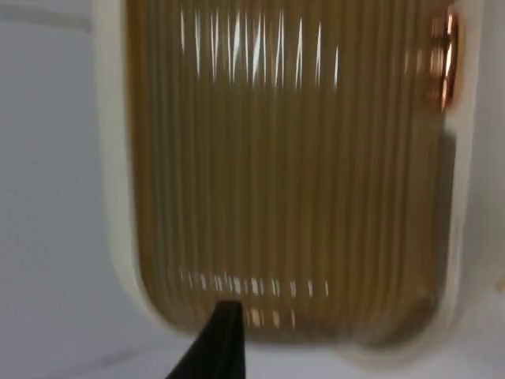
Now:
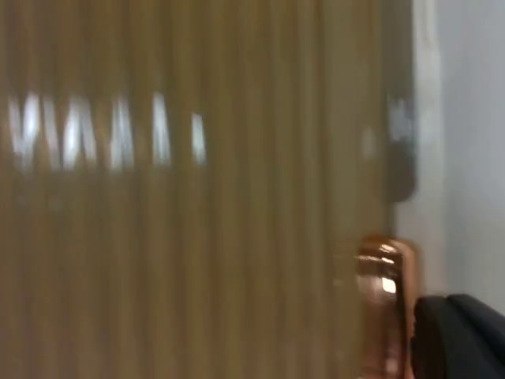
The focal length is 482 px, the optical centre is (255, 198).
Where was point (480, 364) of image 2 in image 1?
on the gripper
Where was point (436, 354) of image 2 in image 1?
on the gripper
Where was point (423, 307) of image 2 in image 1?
on the gripper
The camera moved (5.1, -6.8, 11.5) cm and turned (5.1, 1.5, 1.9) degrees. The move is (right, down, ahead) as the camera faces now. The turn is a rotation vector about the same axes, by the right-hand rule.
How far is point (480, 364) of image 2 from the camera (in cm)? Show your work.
Same point in image 1: it moves with the camera, so can't triangulate
Depth by eye ≈ 8.5 cm
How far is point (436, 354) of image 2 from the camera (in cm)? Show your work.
Same point in image 1: it moves with the camera, so can't triangulate
Depth by eye ≈ 9.9 cm
